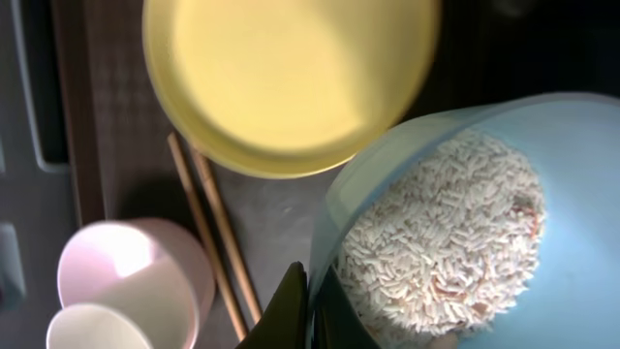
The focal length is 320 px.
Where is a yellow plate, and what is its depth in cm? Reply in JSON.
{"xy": [287, 77], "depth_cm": 21.4}
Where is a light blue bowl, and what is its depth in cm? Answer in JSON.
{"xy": [582, 271], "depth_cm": 12.9}
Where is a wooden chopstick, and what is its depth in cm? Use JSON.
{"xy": [172, 140], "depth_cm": 24.4}
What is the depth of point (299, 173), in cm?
20.8
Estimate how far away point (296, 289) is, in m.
0.077
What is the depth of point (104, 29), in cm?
24.1
